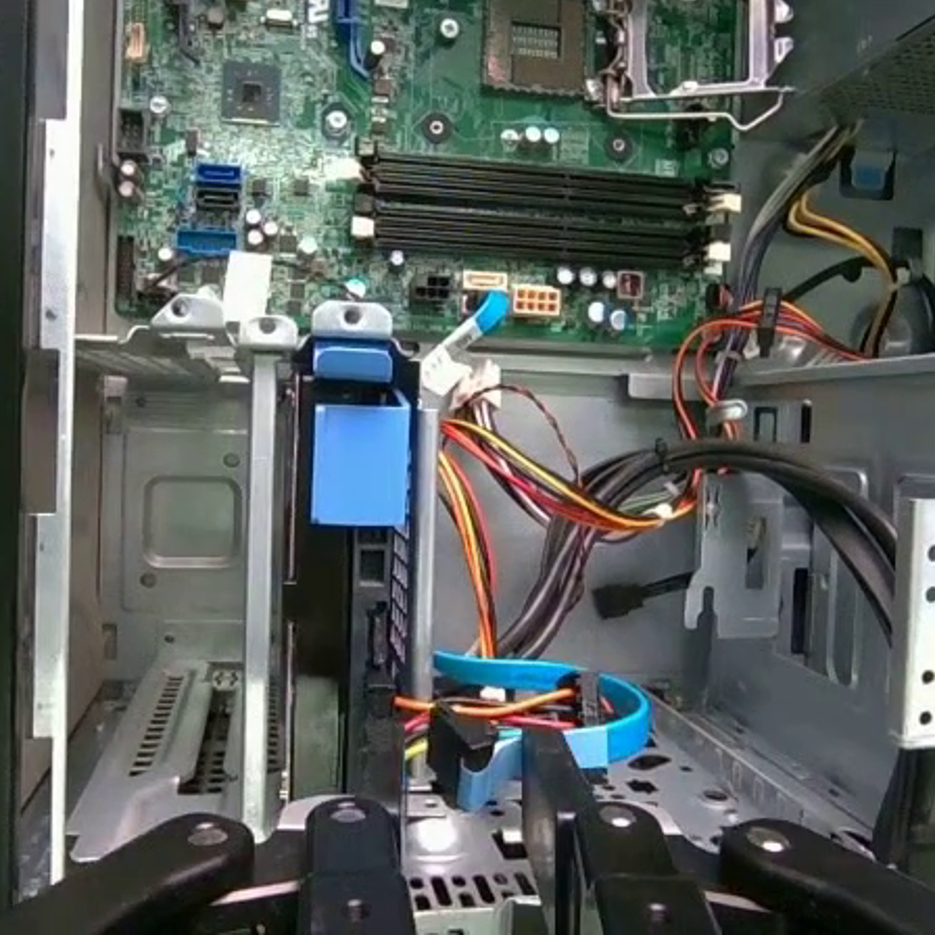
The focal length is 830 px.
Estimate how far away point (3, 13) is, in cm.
15.4
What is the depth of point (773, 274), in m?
0.365
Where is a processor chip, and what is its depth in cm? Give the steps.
Position in the image: (533, 28)
Edges: (484, 38), (584, 44)
Size in the image = √((584 - 484)² + (44 - 38)²) = 100 px
Actual size ≈ 4.2 cm
Depth = focal length · actual size / size in the image = 830 · 4.2 / 100 = 34.9 cm
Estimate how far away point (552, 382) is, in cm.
35.0
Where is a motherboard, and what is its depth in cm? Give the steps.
Position in the image: (360, 115)
Edges: (118, 122), (731, 142)
Size in the image = √((731 - 118)² + (142 - 122)²) = 613 px
Actual size ≈ 24.8 cm
Depth = focal length · actual size / size in the image = 830 · 24.8 / 613 = 33.6 cm
